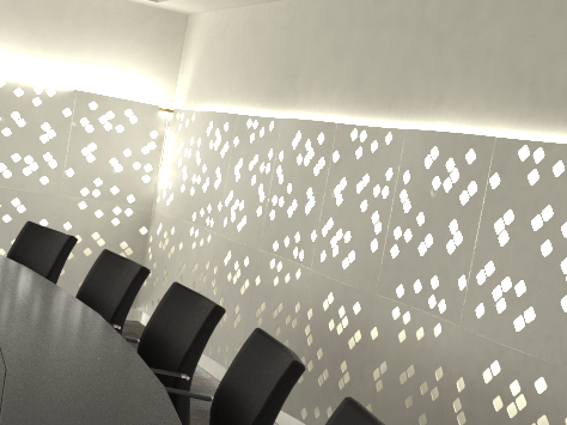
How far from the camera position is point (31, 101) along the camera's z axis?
646 centimetres

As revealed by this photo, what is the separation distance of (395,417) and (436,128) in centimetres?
110

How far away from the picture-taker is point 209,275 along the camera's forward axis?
227 inches

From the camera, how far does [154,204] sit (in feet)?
22.3

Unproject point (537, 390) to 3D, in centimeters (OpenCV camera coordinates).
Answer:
(77, 54, 315)

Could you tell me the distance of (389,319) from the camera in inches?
158

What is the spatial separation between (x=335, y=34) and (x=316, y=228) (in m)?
0.93

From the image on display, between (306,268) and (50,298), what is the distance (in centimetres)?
162

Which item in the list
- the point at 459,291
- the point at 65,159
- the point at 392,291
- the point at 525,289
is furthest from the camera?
the point at 65,159

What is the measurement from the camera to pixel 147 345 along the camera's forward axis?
3.40 m

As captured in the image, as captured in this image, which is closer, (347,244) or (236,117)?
(347,244)

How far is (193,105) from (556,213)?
12.2 ft

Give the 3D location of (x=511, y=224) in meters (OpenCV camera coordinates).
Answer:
(0.74, 0.04, 3.41)

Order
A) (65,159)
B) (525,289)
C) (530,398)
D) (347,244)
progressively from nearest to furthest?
(530,398)
(525,289)
(347,244)
(65,159)

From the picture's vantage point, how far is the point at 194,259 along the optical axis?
6039mm

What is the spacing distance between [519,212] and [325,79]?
178 centimetres

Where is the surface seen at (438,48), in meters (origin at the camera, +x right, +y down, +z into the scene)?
(0.60, -0.63, 4.10)

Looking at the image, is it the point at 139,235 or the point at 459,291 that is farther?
the point at 139,235

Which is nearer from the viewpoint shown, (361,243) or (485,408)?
(485,408)

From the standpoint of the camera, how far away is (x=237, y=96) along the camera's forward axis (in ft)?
19.5

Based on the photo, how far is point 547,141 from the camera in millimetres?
3334

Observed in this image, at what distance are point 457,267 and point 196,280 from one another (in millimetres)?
2540

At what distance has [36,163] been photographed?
6.49 metres
